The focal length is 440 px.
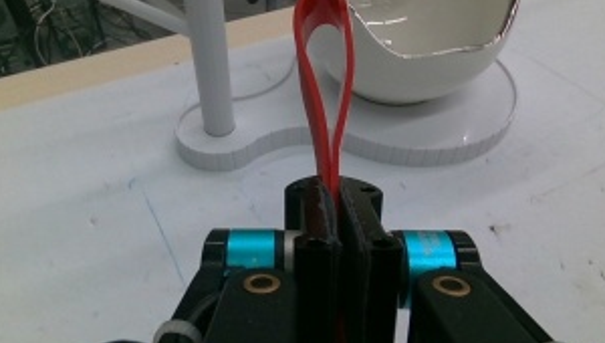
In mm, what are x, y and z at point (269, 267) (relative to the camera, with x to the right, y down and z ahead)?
(-6, 19, 83)

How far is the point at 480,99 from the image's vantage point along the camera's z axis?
0.319 meters

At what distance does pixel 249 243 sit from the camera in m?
0.085

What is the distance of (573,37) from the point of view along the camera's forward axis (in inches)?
16.29

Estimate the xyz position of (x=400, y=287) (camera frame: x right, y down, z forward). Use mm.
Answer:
(18, 22, 81)

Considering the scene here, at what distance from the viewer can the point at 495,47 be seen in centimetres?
26.4

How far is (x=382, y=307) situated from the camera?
0.258 ft

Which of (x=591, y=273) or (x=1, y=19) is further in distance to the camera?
(x=1, y=19)

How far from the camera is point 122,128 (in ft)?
1.001

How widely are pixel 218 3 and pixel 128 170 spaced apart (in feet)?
0.398

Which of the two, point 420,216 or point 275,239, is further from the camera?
point 420,216

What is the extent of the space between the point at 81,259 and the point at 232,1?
1.932 metres

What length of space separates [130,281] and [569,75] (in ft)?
1.207

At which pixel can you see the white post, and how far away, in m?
(206, 43), 0.237 m

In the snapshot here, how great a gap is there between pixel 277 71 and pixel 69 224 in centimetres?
19.4

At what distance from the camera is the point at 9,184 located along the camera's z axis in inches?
10.46

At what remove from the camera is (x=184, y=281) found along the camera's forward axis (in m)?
0.221

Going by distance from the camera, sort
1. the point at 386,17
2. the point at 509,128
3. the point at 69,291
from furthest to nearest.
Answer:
the point at 386,17 → the point at 509,128 → the point at 69,291
